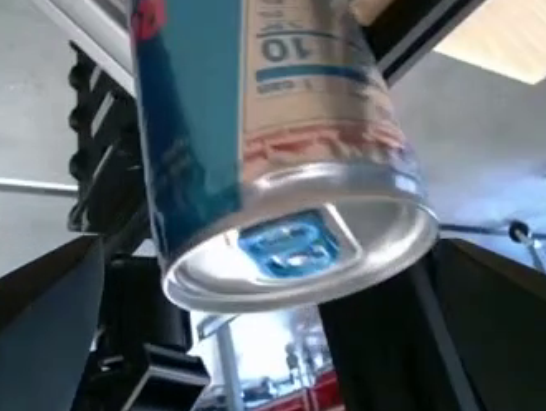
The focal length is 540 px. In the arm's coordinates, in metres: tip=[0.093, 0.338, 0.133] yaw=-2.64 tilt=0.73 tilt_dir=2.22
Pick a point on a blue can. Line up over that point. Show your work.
Blue can: at (242, 83)
Spot straight below the gripper: above the image
Error right in the image ≈ -0.003 m
Error up in the image ≈ 0.019 m (measured parallel to the ground, though from here the point appears below the landing spot)
Image right, in the arm's axes = (cos(yaw), sin(yaw)) = (cos(-2.64), sin(-2.64)) = (-0.877, -0.481)
Image up, in the arm's axes = (-sin(yaw), cos(yaw)) = (0.481, -0.877)
Move = error right · image right + error up · image up = -0.003 · (-0.877, -0.481) + 0.019 · (0.481, -0.877) = (0.012, -0.015) m
New position = tip + move = (0.093, 0.338) + (0.012, -0.015) = (0.105, 0.323) m
Distance to move = √(0.012² + (-0.015)²) = 0.019 m
Lined up before the move (within 0.02 m)? 0.019 < 0.02, so yes
